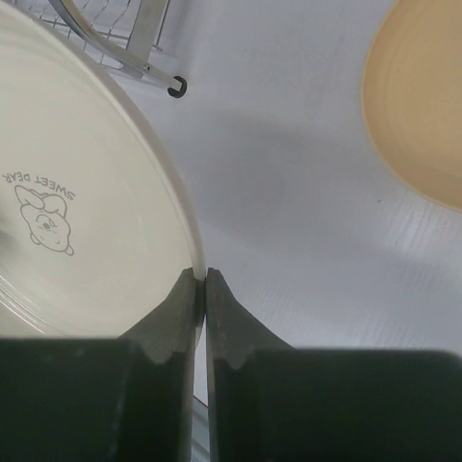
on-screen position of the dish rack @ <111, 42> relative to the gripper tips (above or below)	Above.
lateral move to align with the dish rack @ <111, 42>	Left 0.081 m.
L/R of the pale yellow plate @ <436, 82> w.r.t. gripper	Right.
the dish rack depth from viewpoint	0.333 m.
